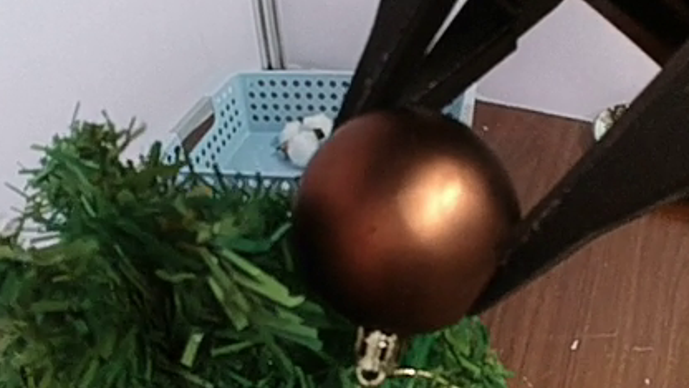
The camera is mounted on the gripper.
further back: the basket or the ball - The basket
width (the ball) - 42 mm
